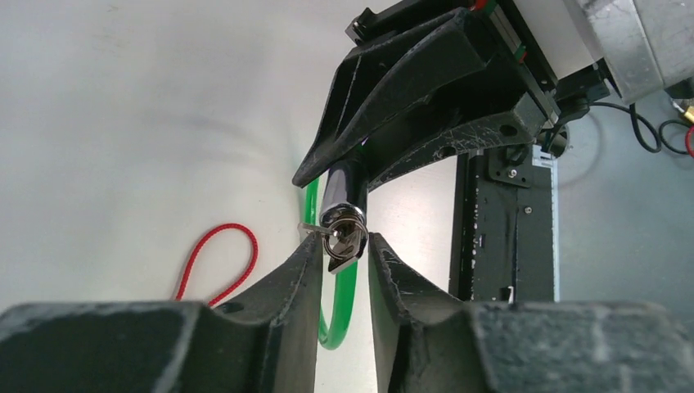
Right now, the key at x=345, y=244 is 0.4 cm from the gripper tips.
